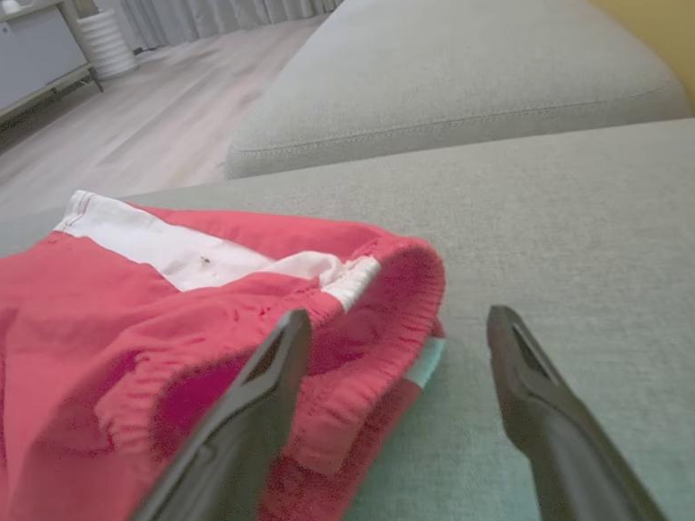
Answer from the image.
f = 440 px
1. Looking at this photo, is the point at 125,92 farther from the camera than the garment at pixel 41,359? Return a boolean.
true
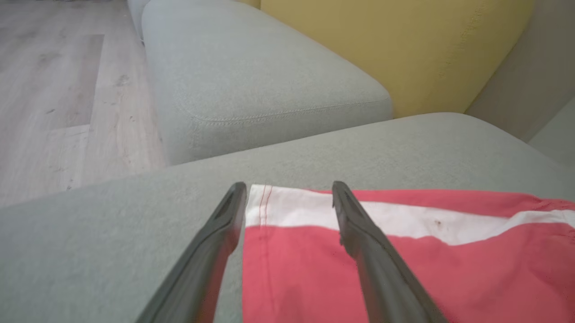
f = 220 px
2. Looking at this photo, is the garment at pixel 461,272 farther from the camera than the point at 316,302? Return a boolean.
true
